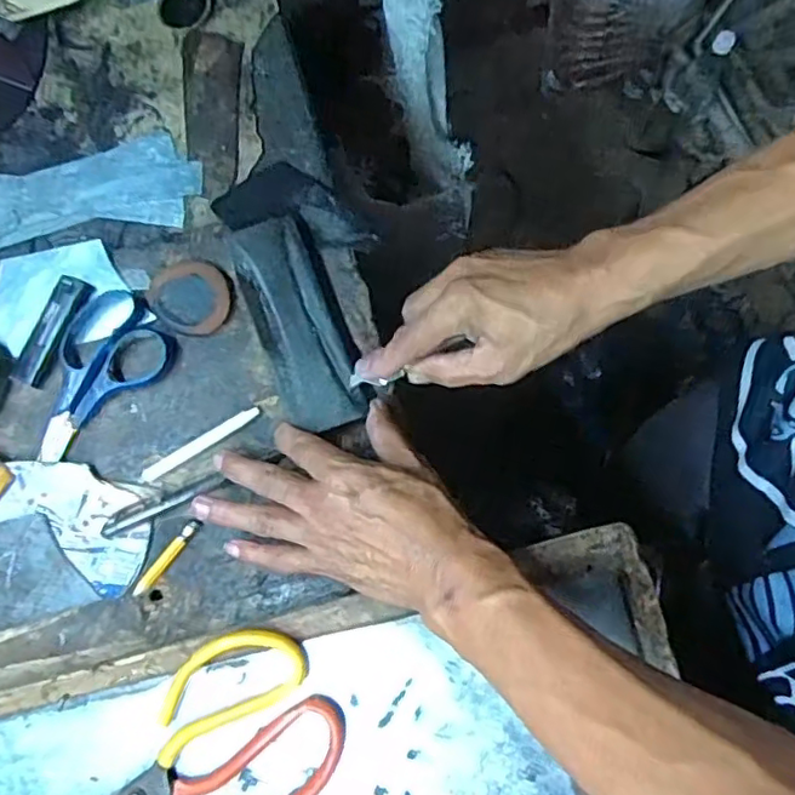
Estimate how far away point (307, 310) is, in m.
0.459
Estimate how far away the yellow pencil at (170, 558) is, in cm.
44.7
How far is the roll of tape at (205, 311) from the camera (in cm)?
47.8
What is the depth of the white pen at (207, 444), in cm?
46.0
